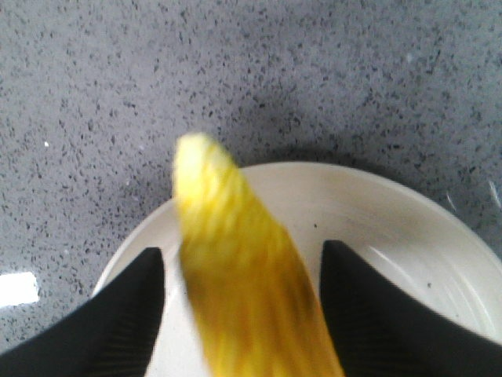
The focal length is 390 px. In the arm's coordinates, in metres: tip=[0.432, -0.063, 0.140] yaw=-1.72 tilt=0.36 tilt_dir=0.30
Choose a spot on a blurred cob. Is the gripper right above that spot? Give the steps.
Blurred cob: pixel (244, 275)
Where the gripper would land: (243, 267)
Offset right in the picture ≈ 0.003 m
Offset up in the picture ≈ 0.002 m
Picture right, in the arm's axes = (cos(yaw), sin(yaw)) = (cos(-1.72), sin(-1.72)) = (-0.149, -0.989)
Picture up, in the arm's axes = (-sin(yaw), cos(yaw)) = (0.989, -0.149)
Move = offset right × picture right + offset up × picture up = 0.003 × (-0.149, -0.989) + 0.002 × (0.989, -0.149) = (0.002, -0.003) m
Target = tip + move = (0.432, -0.063) + (0.002, -0.003) = (0.434, -0.066) m
Length of the move = √(0.002² + (-0.003)²) = 0.004 m
Lined up (within 0.02 m)? 0.004 < 0.02, so yes
